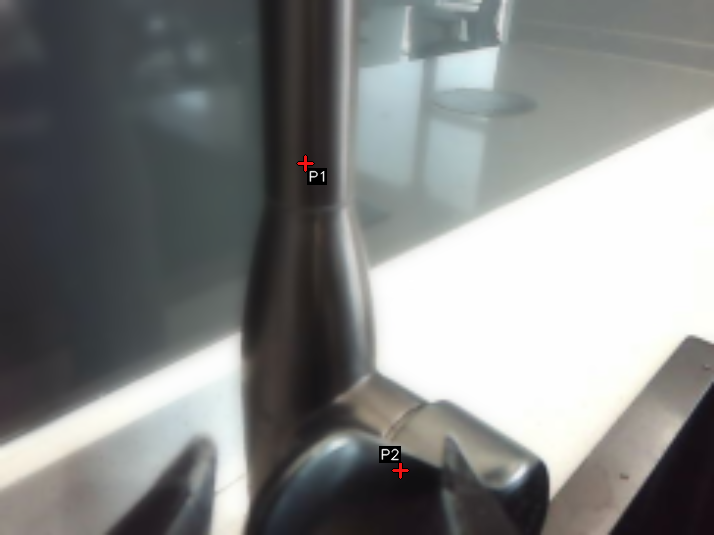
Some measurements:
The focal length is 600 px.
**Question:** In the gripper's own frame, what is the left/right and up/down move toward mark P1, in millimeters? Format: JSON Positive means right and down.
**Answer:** {"right_mm": -12, "down_mm": -16}

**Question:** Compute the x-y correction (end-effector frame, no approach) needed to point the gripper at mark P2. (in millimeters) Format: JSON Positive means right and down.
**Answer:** {"right_mm": 12, "down_mm": 7}

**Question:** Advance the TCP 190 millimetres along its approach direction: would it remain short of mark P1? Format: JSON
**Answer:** {"result": false}

